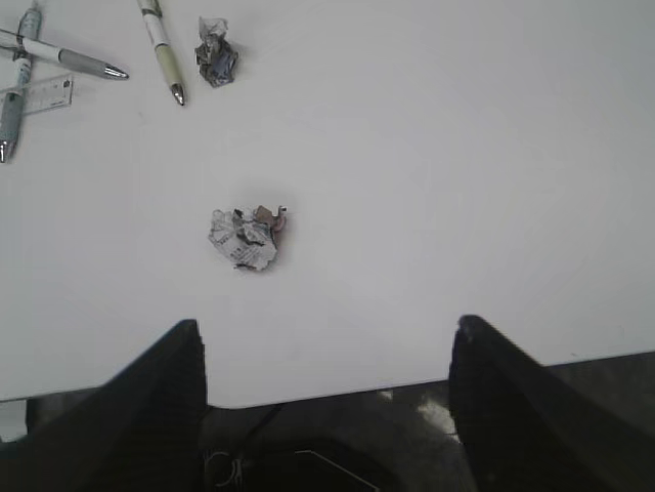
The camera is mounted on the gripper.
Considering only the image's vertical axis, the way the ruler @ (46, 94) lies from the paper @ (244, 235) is up.
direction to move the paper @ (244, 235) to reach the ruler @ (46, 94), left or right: left
